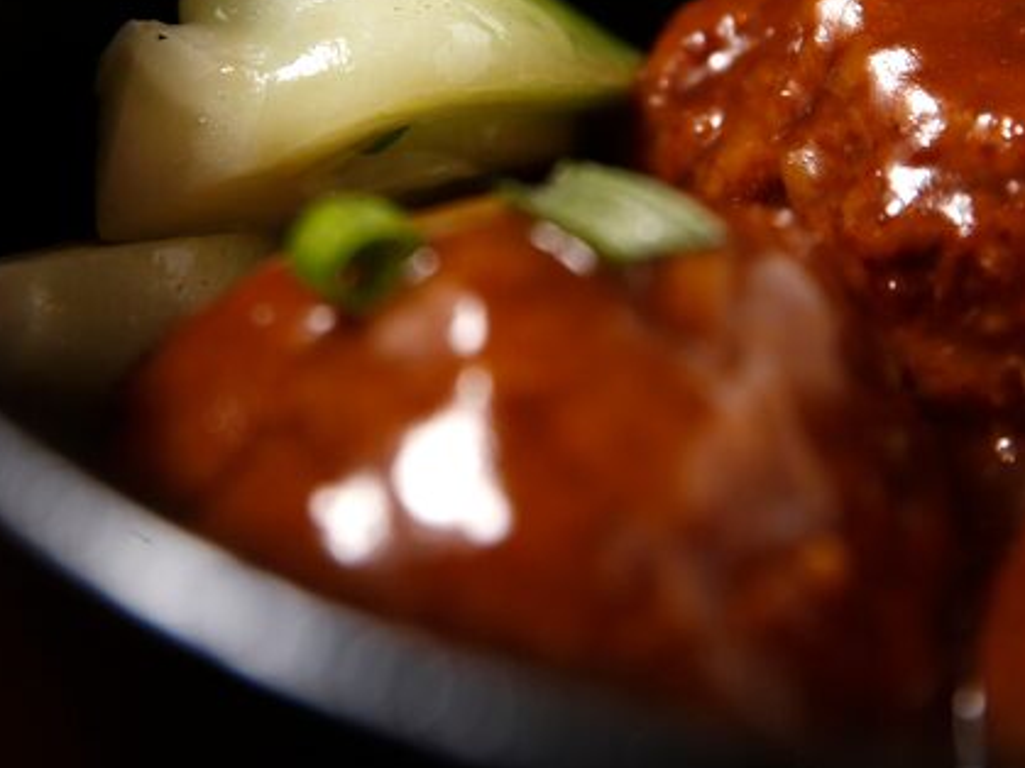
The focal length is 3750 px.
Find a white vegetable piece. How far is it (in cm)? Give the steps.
Location: (333, 79)
Endpoints: (103, 118), (632, 50)
Size in pixels = √((632 − 103)² + (118 − 50)²) = 533 px
True size ≈ 3.5 cm
Depth = focal length × true size ÷ size in pixels = 3750 × 3.5 ÷ 533 = 24.6 cm
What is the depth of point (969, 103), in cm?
22.9
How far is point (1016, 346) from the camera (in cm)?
22.8
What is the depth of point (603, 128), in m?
0.254
